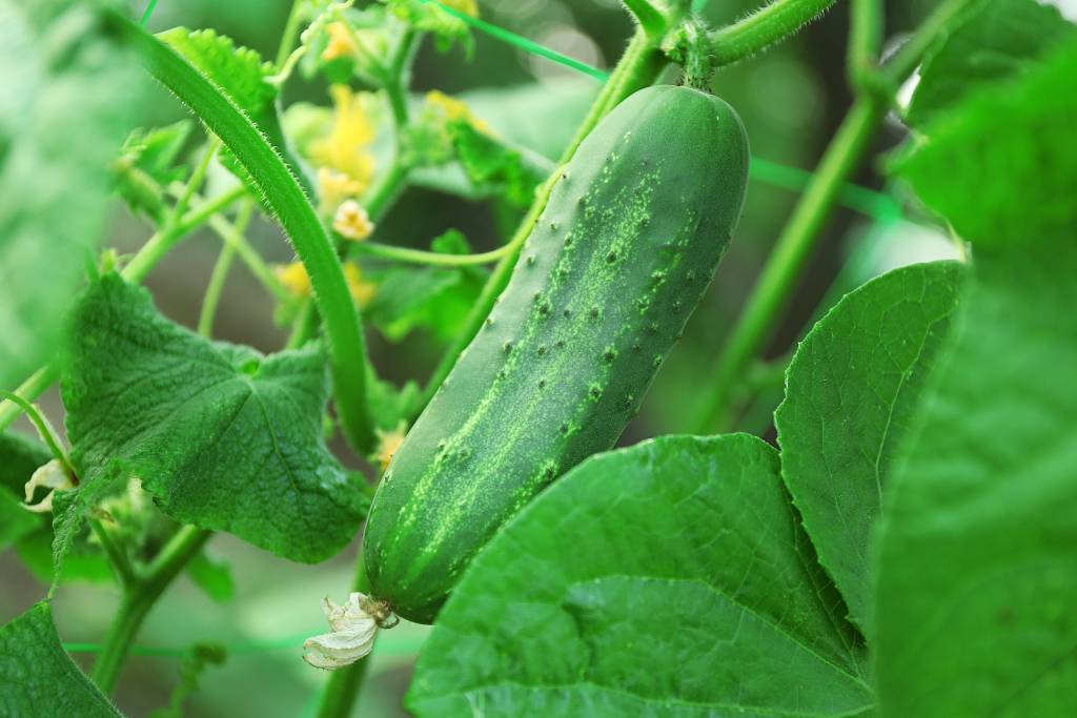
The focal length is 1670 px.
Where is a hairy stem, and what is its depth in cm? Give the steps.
Pixel: (287, 218)
Edges: (117, 14), (371, 447)
Apparent span = sqrt((371 - 117)**2 + (447 - 14)**2) = 502 px
True span ~ 10.1 cm
Distance from the camera = focal length * true span / apparent span = 1670 * 10.1 / 502 = 33.6 cm
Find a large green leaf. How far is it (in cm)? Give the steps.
Pixel: (858, 410)
Edges: (852, 617), (903, 268)
Apparent span = sqrt((903 - 852)**2 + (617 - 268)**2) = 353 px
True span ~ 6.8 cm
Distance from the camera = focal length * true span / apparent span = 1670 * 6.8 / 353 = 32.2 cm
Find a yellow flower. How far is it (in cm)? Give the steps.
Pixel: (347, 138)
Edges: (345, 85), (349, 177)
Apparent span = sqrt((349 - 345)**2 + (177 - 85)**2) = 92 px
True span ~ 2.3 cm
Distance from the camera = focal length * true span / apparent span = 1670 * 2.3 / 92 = 41.7 cm
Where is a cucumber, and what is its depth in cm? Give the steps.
Pixel: (563, 340)
Edges: (390, 601), (722, 102)
Apparent span = sqrt((722 - 390)**2 + (601 - 102)**2) = 599 px
True span ~ 11.6 cm
Distance from the camera = focal length * true span / apparent span = 1670 * 11.6 / 599 = 32.3 cm
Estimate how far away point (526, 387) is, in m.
0.324
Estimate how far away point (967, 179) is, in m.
0.245
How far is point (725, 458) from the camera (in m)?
0.307
